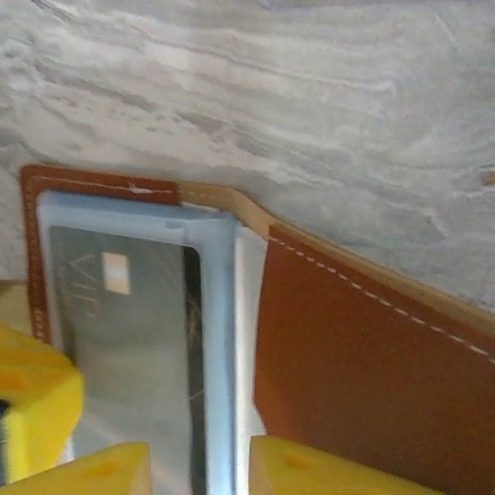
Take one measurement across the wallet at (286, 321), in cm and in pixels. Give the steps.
Real size ~ 4.4 cm
Endpoints: (253, 401), (321, 237)
Apparent size = sqrt((321 - 253)**2 + (401 - 237)**2) = 178 px
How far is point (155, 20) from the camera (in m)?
0.125
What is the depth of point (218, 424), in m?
0.134
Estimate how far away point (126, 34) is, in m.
0.131
